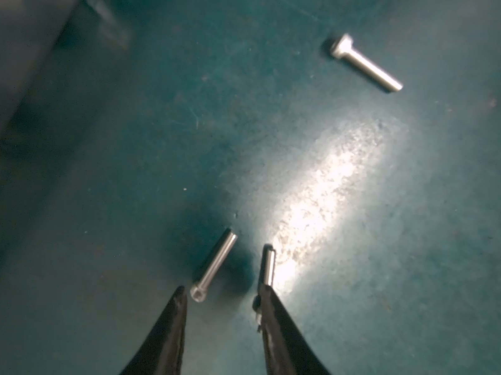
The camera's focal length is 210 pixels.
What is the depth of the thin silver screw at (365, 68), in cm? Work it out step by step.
Real span ≈ 3.3 cm
Opposite edges: (336, 41), (389, 90)
Span in the image = √((389 - 336)² + (90 - 41)²) = 72 px
Depth = focal length · real span / span in the image = 210 · 3.3 / 72 = 9.6 cm
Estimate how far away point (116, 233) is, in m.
0.10
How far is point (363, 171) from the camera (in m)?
0.10
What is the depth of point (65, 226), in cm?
10.2
